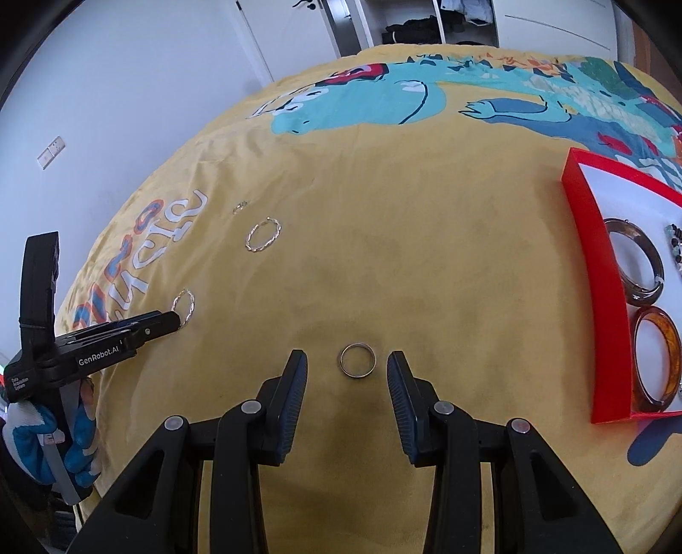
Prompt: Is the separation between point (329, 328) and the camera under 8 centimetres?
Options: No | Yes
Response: No

